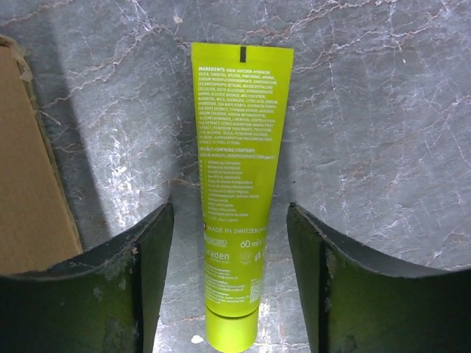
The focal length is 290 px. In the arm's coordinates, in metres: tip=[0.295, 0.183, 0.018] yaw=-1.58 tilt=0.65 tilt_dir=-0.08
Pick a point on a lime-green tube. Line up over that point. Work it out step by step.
Lime-green tube: pixel (241, 81)
Where the gripper would land: (229, 212)
Offset right in the picture ≈ 0.005 m
Offset up in the picture ≈ 0.064 m
Picture right, in the arm's axes = (cos(yaw), sin(yaw)) = (cos(-1.58), sin(-1.58)) = (-0.009, -1.000)
Picture up, in the arm's axes = (-sin(yaw), cos(yaw)) = (1.000, -0.009)
Move = offset right · picture right + offset up · picture up = 0.005 · (-0.009, -1.000) + 0.064 · (1.000, -0.009) = (0.064, -0.006) m
Goal = tip + move = (0.295, 0.183) + (0.064, -0.006) = (0.359, 0.177) m
Distance to move = √(0.064² + (-0.006)²) = 0.064 m
Lined up before the move (within 0.02 m)? 0.064 ≥ 0.02, so no
